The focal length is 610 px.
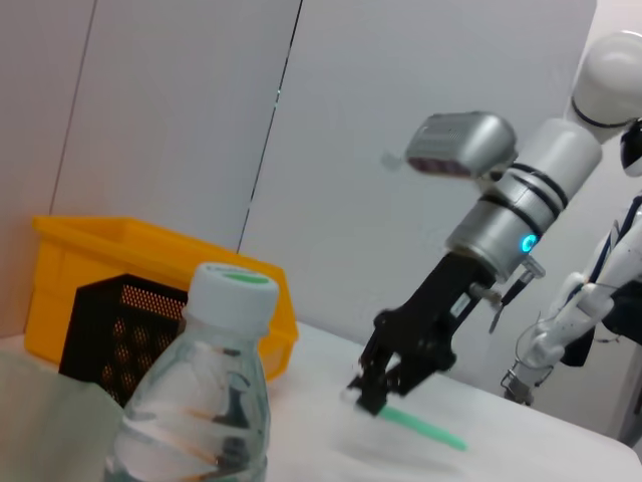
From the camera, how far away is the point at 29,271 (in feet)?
1.873

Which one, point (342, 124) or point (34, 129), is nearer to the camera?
point (34, 129)

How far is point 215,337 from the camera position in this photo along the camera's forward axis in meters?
0.213

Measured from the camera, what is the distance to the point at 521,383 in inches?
79.36

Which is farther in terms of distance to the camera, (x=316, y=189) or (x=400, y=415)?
(x=316, y=189)

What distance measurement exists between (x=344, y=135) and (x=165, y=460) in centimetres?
73.8

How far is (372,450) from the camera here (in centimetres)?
53.8

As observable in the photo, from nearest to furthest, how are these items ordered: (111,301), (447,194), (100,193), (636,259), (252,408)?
1. (252,408)
2. (111,301)
3. (100,193)
4. (447,194)
5. (636,259)

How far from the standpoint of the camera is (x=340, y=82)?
896 millimetres

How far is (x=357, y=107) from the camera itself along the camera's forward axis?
2.919 ft

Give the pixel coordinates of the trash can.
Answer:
(151, 252)

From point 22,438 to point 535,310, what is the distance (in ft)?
7.968

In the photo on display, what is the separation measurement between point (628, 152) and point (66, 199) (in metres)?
1.943

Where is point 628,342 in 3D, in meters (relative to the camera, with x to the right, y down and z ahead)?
(1.229, 0.387, 2.415)

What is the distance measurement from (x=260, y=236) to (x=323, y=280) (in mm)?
123

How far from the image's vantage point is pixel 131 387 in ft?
1.312

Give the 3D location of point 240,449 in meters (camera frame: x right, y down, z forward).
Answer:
(-0.026, 0.071, 0.213)

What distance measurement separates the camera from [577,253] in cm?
247.7

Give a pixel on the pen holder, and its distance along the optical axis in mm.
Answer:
(111, 321), 395 mm
